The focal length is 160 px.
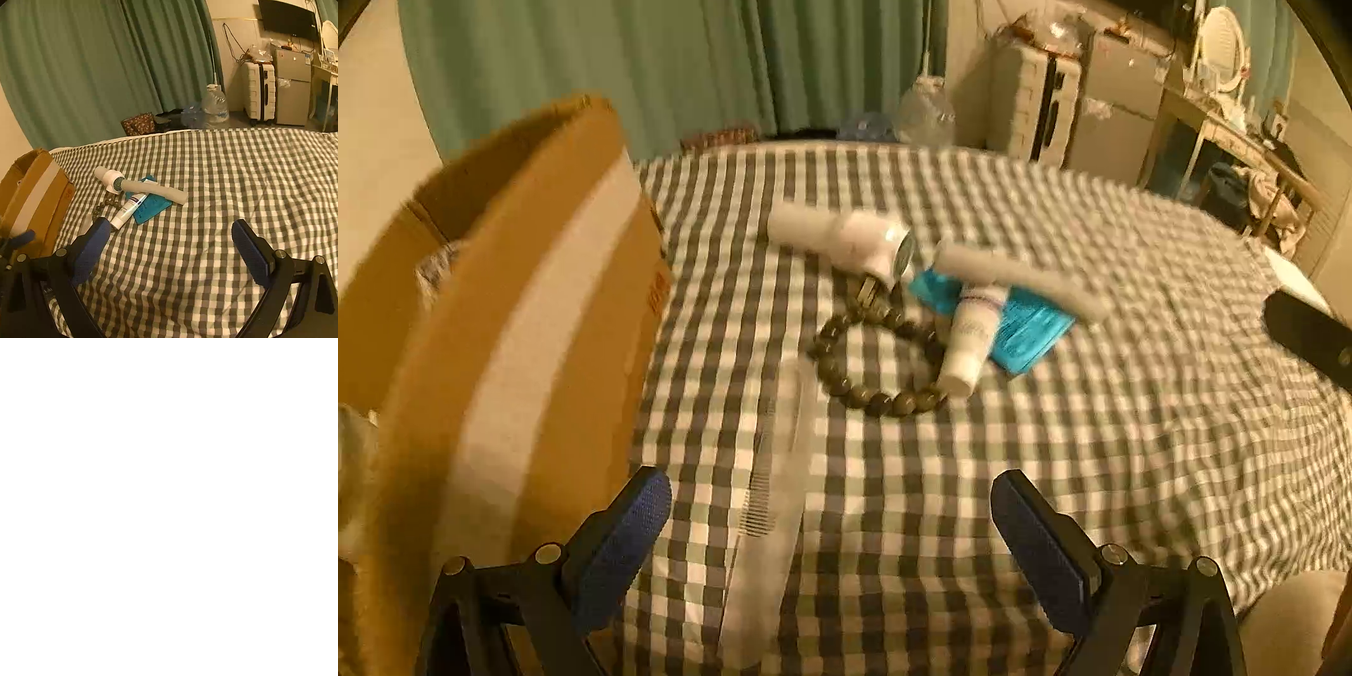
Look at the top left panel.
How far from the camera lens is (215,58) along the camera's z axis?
51.58 inches

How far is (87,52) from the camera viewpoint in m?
0.829

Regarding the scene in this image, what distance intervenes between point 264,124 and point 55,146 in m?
1.666

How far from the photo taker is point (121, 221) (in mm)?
239

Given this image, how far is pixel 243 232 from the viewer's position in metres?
0.084

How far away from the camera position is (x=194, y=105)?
4.735 feet

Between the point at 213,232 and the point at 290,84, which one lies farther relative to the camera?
the point at 290,84

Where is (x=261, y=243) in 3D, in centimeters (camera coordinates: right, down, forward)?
(5.2, 4.1, 7.2)

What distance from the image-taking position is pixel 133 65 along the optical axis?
141.5 cm

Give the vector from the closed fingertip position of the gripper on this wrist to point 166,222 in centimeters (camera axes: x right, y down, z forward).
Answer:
(-0.8, 4.0, 10.4)

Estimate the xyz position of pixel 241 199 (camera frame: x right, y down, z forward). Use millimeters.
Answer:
(110, 45, 221)

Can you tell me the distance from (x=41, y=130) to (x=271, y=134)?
100.2 centimetres

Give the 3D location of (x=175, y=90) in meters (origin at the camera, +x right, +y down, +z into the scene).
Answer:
(0.070, -0.914, 1.705)

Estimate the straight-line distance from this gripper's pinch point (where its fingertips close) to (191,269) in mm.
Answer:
99

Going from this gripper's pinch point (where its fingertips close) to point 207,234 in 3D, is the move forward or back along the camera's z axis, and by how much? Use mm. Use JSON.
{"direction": "forward", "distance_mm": 71}

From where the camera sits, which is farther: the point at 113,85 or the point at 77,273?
the point at 113,85

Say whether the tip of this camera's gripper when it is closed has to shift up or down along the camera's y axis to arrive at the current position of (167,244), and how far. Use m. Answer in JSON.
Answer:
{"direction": "down", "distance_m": 0.065}

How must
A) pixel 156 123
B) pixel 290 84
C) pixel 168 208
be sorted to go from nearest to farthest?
1. pixel 168 208
2. pixel 290 84
3. pixel 156 123

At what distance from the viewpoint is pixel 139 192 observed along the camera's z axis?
0.269 metres

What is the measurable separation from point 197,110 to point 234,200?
1259 mm

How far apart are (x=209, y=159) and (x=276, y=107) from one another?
1.333 meters

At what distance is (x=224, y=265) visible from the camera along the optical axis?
6.36 inches

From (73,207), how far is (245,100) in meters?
1.634

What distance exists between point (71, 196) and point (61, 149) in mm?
316

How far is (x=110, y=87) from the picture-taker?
1.152 m

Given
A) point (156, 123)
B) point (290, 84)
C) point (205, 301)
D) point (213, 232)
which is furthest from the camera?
point (156, 123)

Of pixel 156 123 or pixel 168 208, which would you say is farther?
pixel 156 123
